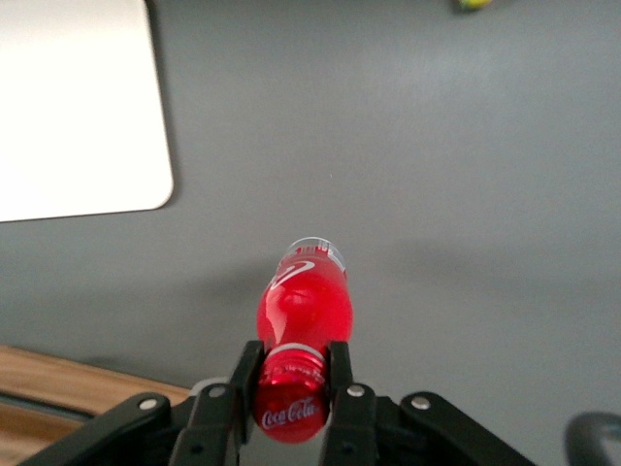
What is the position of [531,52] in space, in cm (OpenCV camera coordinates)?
(24.9, -20.8, 42.6)

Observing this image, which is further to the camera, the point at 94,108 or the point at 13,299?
the point at 13,299

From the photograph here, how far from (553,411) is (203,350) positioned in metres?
0.491

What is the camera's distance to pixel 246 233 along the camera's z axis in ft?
1.594

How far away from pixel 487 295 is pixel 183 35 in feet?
1.655

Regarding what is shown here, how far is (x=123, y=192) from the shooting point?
480 millimetres

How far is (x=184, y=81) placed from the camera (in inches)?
18.11

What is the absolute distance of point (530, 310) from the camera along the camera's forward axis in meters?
0.488

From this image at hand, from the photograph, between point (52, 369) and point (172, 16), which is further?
point (52, 369)

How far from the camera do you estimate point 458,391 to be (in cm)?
51.2

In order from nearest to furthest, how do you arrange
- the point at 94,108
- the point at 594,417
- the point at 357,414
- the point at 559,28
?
1. the point at 357,414
2. the point at 559,28
3. the point at 94,108
4. the point at 594,417

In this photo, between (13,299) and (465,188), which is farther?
(13,299)

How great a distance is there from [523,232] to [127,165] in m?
0.509

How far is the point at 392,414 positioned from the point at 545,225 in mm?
452

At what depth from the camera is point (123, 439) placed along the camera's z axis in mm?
92

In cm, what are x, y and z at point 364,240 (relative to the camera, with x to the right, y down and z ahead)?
(6.4, 0.9, 48.2)

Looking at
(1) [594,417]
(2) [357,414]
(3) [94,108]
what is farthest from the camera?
(1) [594,417]

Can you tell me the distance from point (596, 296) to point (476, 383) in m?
0.190

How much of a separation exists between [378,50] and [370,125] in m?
0.086

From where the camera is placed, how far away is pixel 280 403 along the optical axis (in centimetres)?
11.7

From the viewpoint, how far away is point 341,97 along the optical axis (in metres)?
0.451

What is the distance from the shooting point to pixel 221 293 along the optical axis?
0.502 meters

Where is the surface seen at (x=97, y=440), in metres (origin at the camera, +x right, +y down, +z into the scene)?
(-0.052, 0.049, 0.088)
